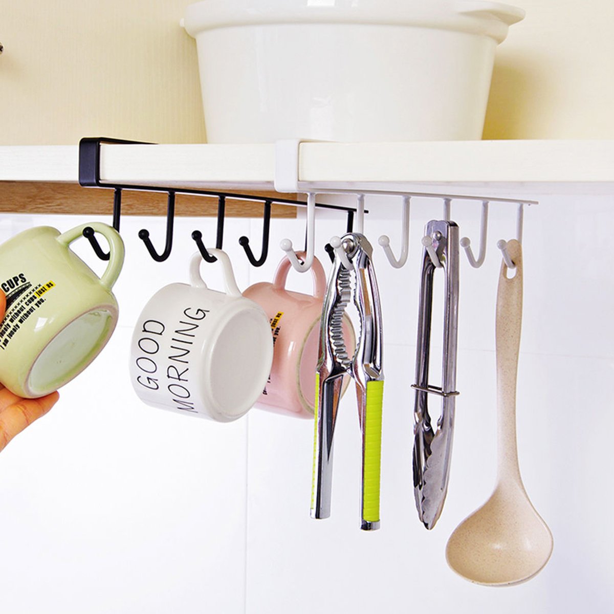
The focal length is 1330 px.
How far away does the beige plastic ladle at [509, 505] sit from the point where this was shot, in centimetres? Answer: 107.6 cm or so.
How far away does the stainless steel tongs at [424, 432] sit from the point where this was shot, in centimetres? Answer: 93.5 cm or so.
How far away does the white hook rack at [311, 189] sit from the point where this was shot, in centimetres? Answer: 81.9 cm or so.
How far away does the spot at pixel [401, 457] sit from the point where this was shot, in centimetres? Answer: 128.1 cm or so.
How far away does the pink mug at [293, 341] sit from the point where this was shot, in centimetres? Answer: 96.9 cm or so.
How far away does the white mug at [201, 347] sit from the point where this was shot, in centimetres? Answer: 90.5 cm or so.
